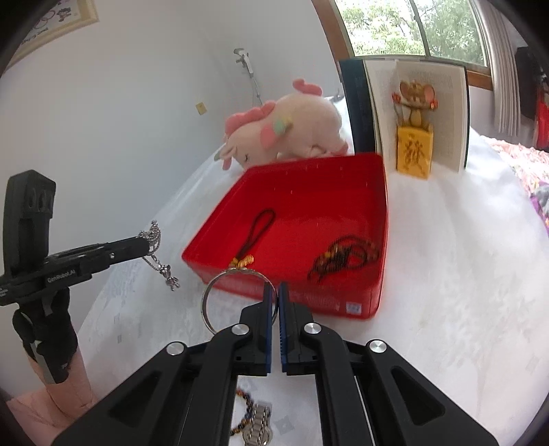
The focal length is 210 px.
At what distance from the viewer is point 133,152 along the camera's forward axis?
985mm

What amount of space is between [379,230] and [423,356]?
0.174 metres

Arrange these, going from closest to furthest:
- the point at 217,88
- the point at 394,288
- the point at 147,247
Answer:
1. the point at 147,247
2. the point at 394,288
3. the point at 217,88

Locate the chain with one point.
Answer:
[161,266]

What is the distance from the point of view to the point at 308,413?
143 mm

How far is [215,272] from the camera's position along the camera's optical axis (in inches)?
9.51

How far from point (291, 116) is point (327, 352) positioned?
0.441 metres

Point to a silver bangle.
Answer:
(219, 292)

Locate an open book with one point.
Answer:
(449,126)

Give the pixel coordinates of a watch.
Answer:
(257,425)

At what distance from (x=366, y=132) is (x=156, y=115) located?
4.364 ft

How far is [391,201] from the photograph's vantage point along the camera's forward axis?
293mm

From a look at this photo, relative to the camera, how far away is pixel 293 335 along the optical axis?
77 millimetres

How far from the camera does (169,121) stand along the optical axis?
1.153m

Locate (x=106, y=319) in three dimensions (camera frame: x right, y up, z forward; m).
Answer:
(-0.386, -0.198, 0.343)

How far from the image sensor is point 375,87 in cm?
23.4

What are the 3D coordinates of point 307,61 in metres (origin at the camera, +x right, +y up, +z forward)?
(0.267, 1.383, 1.253)

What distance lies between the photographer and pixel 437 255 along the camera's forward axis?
0.201 m

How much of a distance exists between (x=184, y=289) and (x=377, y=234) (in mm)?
309

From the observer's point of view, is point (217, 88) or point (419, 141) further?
point (217, 88)

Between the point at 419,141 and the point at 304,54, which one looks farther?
the point at 304,54
